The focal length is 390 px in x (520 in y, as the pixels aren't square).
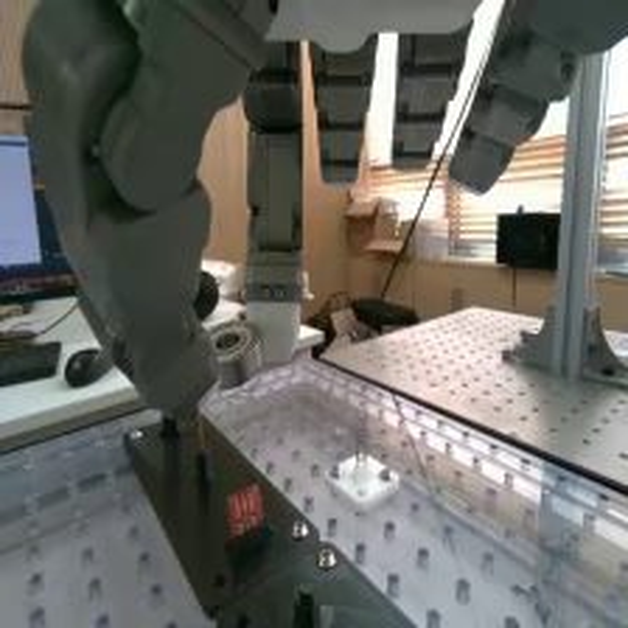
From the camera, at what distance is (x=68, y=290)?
85.9 centimetres

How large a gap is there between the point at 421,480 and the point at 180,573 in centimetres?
16.2

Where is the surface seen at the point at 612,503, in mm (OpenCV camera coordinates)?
(187, 91, 242)

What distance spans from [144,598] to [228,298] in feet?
3.523

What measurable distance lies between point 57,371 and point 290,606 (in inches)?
27.58

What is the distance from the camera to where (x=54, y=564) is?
0.706 ft

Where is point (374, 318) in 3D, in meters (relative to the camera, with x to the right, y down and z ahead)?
(0.371, 0.028, 2.545)

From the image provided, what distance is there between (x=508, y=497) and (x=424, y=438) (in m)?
0.080

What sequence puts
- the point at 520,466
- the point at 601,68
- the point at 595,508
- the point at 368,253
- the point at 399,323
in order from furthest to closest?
the point at 368,253 > the point at 399,323 > the point at 601,68 > the point at 520,466 > the point at 595,508

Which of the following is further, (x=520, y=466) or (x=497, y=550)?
(x=520, y=466)

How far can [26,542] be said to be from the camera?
0.231 meters

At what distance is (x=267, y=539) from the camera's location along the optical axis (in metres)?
0.217

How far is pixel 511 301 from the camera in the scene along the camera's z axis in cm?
229.8

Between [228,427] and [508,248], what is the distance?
7.704ft

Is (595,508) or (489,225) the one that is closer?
(595,508)

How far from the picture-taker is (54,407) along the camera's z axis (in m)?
0.569

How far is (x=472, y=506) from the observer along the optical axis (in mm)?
245

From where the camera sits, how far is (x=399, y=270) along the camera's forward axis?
3017mm

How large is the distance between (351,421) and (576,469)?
0.175m

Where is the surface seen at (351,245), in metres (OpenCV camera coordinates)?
(0.302, -0.453, 3.440)

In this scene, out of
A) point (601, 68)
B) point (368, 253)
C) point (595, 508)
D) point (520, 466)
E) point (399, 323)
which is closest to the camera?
point (595, 508)

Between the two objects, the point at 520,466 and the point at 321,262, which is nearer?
the point at 520,466

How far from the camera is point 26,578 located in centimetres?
20.7
